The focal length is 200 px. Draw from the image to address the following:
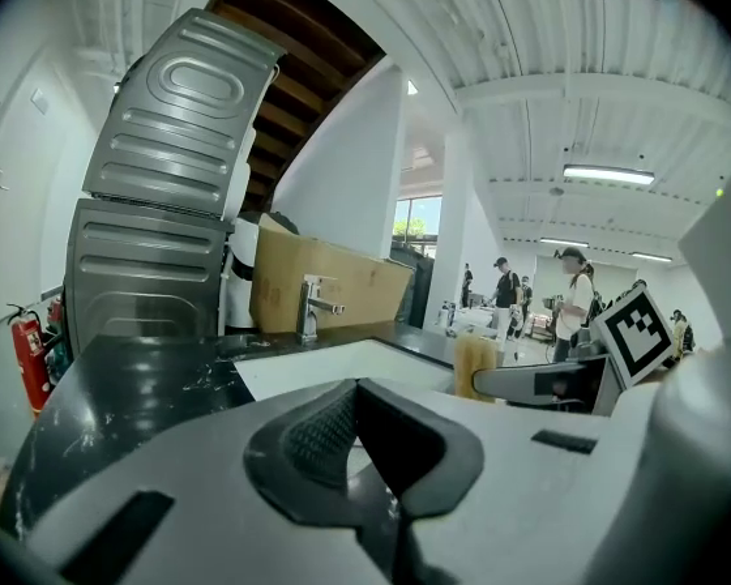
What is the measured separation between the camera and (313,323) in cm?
52.6

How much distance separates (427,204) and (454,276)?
10.508ft

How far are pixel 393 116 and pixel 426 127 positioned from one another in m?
0.94

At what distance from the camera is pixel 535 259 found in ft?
15.30

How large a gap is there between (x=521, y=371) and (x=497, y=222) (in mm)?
5232

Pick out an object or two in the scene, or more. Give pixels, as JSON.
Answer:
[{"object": "long white ceiling tube lamp", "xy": [607, 176]}]

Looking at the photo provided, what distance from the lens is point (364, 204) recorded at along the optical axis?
122.2 cm

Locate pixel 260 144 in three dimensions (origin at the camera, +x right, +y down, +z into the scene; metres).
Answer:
(-0.949, -1.361, 1.393)

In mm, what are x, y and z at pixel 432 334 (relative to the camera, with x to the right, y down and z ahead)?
(283, 179, 807)

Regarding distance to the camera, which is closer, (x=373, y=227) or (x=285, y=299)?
(x=285, y=299)

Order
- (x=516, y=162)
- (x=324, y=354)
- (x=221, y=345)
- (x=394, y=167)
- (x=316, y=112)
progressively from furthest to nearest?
(x=516, y=162) > (x=316, y=112) > (x=394, y=167) > (x=324, y=354) > (x=221, y=345)

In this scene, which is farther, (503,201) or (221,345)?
(503,201)

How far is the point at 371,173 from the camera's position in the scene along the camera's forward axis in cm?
119.5

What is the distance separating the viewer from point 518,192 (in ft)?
8.44

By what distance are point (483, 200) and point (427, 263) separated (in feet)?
8.08

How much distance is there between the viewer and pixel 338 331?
641 millimetres

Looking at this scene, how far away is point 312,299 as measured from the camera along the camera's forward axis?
49.7 centimetres

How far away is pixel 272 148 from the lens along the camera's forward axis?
58.37 inches
